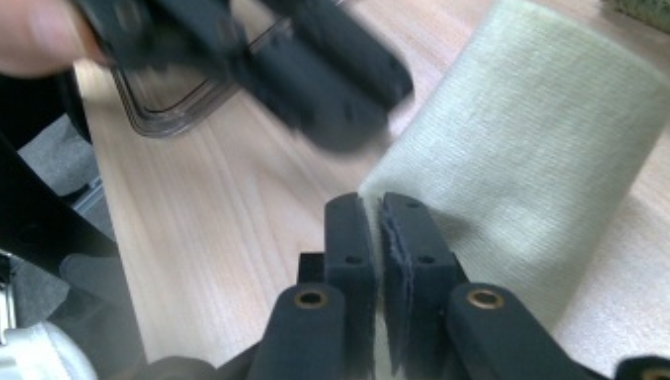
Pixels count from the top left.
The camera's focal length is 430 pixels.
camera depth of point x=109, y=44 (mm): 97
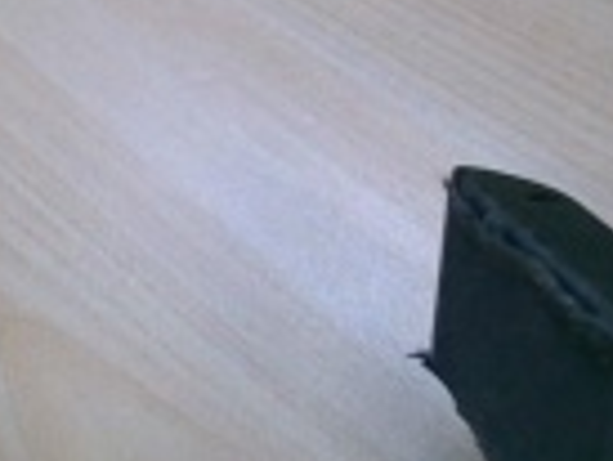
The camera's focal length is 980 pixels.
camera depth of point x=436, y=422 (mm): 136
